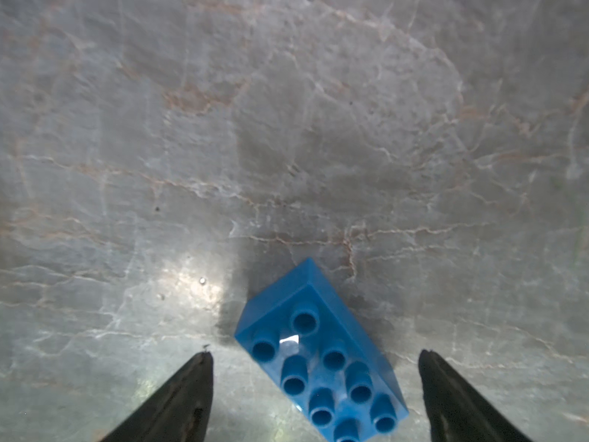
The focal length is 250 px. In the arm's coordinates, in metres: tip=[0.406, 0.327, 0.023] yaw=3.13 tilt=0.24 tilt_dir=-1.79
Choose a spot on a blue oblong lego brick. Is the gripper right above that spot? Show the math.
Blue oblong lego brick: at (321, 363)
Where the gripper would land: (318, 366)
Gap right in the image: about 0.000 m
Gap up in the image: about 0.010 m
Image right, in the arm's axes = (cos(yaw), sin(yaw)) = (cos(3.13), sin(3.13)) = (-1.000, 0.012)
Image up, in the arm's axes = (-sin(yaw), cos(yaw)) = (-0.012, -1.000)
Move = gap right * image right + gap up * image up = 0.000 * (-1.000, 0.012) + 0.010 * (-0.012, -1.000) = (0.000, -0.010) m
Target = tip + move = (0.406, 0.327) + (0.000, -0.010) = (0.406, 0.317) m
Distance to move = sqrt(0.000^2 + (-0.010)^2) = 0.010 m
Lined up (within 0.02 m)? 0.010 < 0.02, so yes
